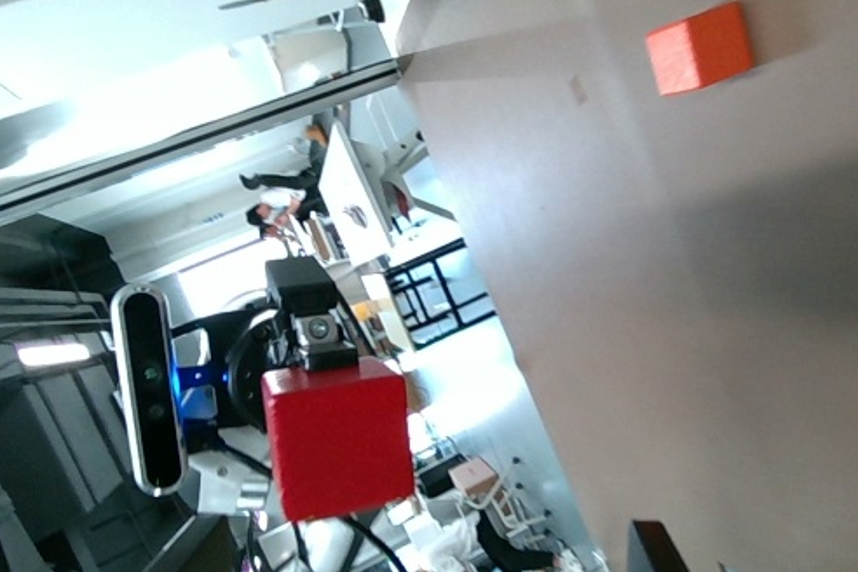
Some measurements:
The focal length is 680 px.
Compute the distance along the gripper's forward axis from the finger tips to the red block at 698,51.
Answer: Estimated 13.2 in.
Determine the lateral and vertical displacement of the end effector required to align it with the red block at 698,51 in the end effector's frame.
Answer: Move 6.6 in to the right and 7.5 in up.
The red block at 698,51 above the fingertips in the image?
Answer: Yes.
